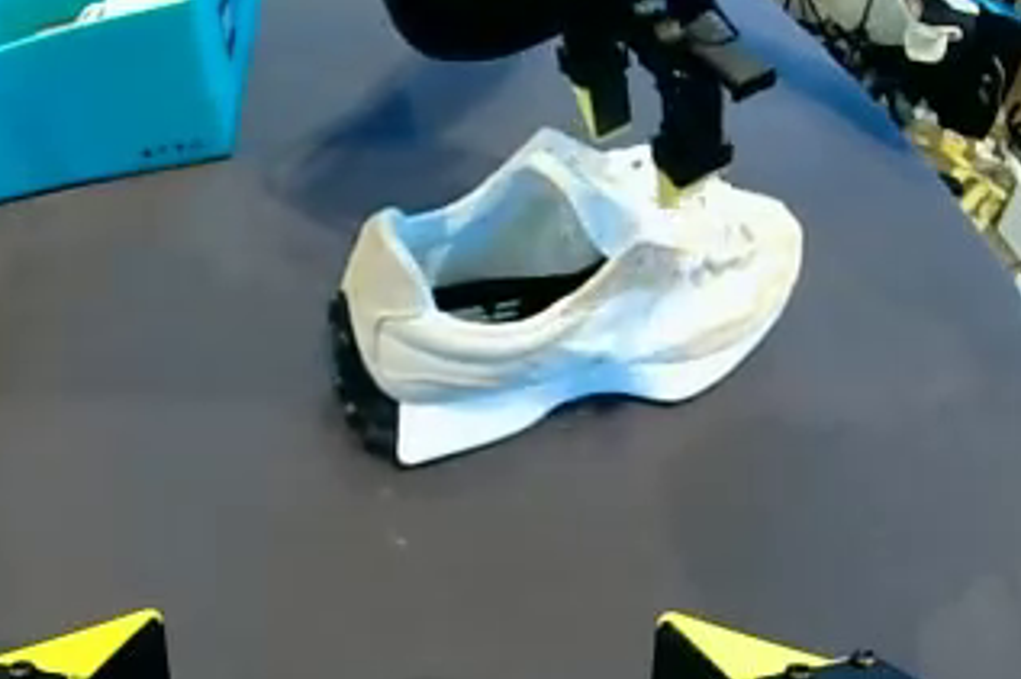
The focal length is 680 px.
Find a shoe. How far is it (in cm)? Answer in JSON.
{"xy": [648, 310], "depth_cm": 30.6}
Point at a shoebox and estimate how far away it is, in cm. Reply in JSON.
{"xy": [11, 101], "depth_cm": 41.6}
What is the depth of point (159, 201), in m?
0.48
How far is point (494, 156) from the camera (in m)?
0.49
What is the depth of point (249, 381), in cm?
37.9
